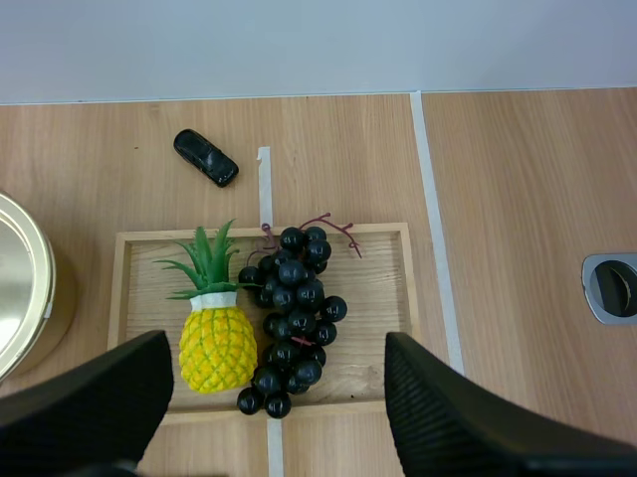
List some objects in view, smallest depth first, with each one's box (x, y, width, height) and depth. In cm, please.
1. yellow toy pineapple: [157, 221, 101, 173]; 28.0 cm
2. black grape bunch: [237, 214, 124, 204]; 29.2 cm
3. wooden tray: [108, 224, 313, 200]; 35.2 cm
4. black toy car: [173, 129, 66, 59]; 36.5 cm

